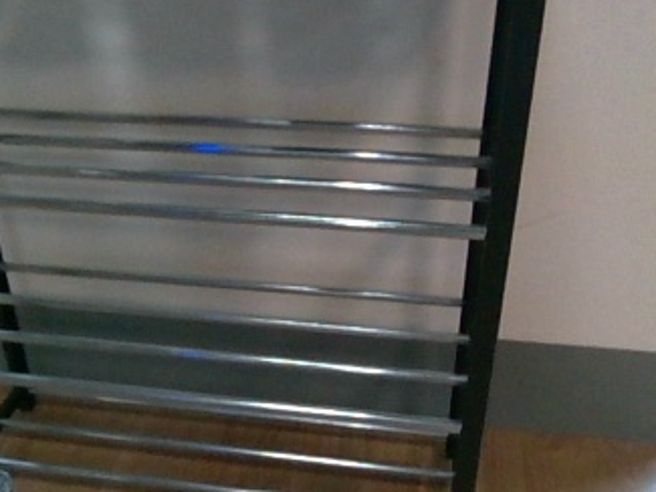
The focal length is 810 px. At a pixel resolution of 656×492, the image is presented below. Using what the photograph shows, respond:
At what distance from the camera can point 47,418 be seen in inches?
35.34

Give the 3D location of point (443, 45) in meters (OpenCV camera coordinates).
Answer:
(0.095, -0.167, 0.698)

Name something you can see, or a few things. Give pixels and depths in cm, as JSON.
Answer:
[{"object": "shoe rack", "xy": [505, 232], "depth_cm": 54.8}]

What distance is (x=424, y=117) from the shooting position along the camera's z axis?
73.4 cm

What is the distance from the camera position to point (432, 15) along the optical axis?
68.7 centimetres

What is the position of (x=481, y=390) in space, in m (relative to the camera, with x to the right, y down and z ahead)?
(0.116, 0.110, 0.609)

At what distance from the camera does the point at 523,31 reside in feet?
1.592

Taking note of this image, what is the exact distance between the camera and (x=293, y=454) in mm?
869

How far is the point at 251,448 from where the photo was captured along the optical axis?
34.15 inches

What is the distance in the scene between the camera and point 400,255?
856 mm

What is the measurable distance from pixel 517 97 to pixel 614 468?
51.1cm

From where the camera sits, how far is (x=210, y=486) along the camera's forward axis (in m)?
0.803
